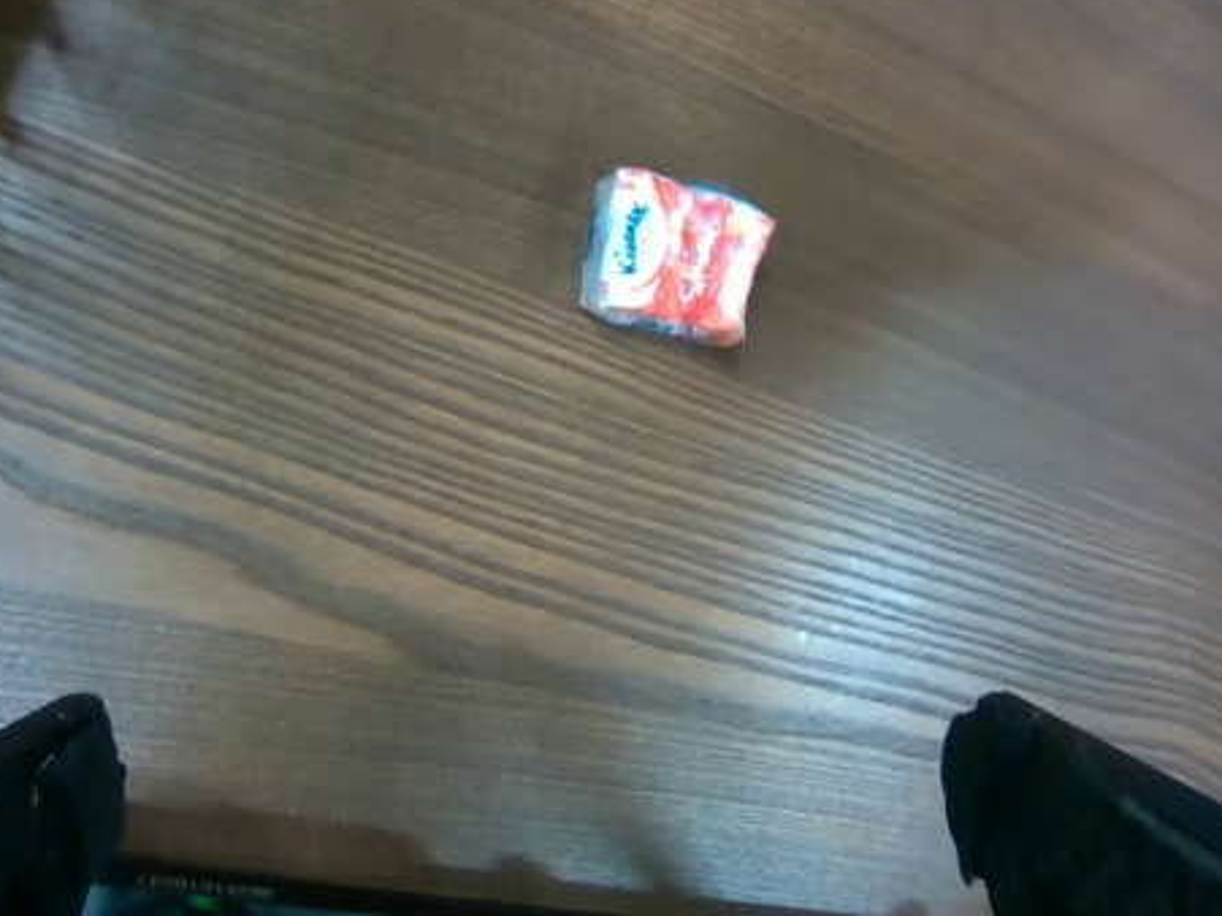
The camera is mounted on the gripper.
What's the z-distance of the package at [681, 237] from the camera? (in millimeters) Reply in plain English.
=> 334 mm.
To pick up the package at [681, 237], how wide is it across? (in millimeters) Reply in plain English.
=> My estimate is 66 mm.
